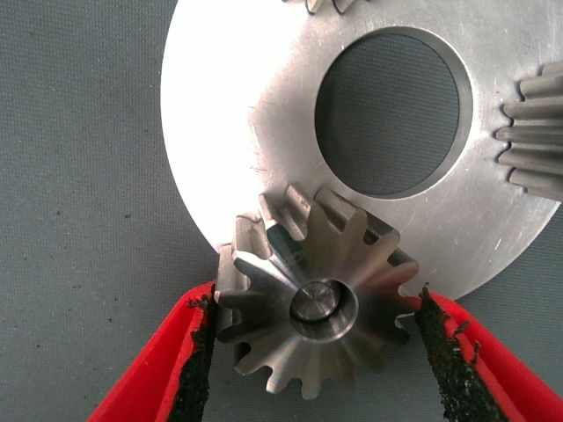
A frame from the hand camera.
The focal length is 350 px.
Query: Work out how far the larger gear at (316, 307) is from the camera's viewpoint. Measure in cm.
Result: approx. 8.5 centimetres
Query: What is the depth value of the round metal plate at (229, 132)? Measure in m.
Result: approx. 0.098 metres
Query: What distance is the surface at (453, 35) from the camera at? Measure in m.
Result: approx. 0.099 metres
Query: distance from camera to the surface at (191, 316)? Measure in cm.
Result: approx. 8.0 centimetres
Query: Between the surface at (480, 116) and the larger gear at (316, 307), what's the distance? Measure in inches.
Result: approx. 3.1 inches
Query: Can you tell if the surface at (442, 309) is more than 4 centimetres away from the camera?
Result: yes
